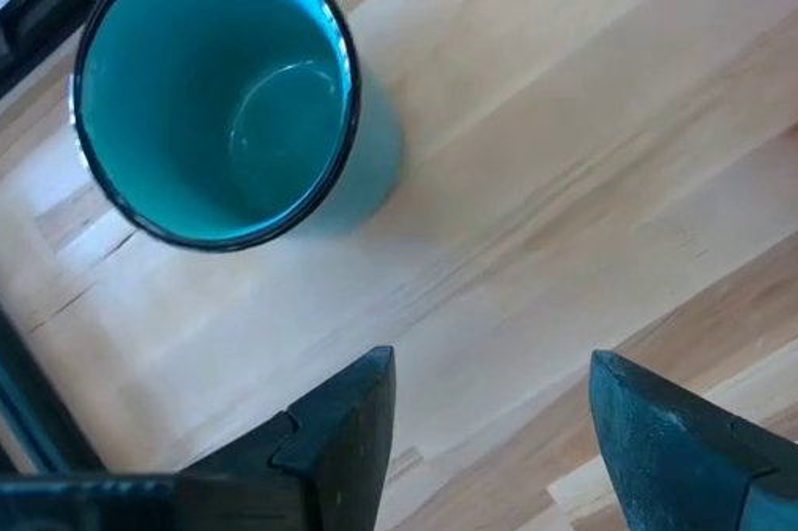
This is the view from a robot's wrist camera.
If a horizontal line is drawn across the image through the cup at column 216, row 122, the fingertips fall below it.
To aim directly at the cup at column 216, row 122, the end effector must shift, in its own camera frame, up.
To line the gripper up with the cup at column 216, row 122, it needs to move 13 centimeters to the left.
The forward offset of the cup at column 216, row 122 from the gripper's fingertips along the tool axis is 17 centimeters.
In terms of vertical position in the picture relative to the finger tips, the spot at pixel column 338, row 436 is further down.
